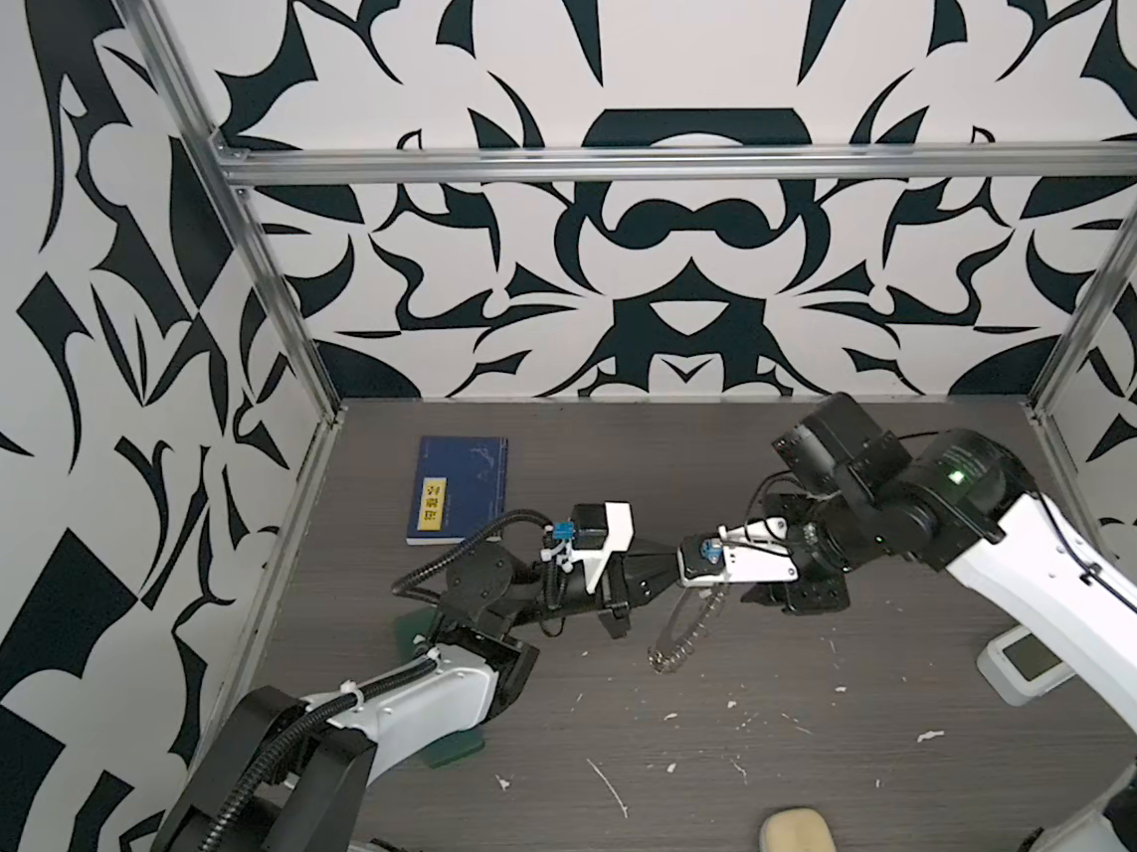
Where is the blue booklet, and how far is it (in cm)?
(460, 488), 110.3 cm
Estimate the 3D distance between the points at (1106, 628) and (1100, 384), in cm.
83.8
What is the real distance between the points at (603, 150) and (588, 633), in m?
0.61
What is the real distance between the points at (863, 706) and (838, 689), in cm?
3.8
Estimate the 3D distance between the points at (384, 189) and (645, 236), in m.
0.35
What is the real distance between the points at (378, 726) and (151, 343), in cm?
61.0
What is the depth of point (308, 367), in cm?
117.5
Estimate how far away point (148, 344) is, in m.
0.84
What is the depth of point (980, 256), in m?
1.08
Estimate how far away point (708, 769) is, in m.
0.86
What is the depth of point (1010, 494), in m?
0.47
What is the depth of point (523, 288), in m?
1.10
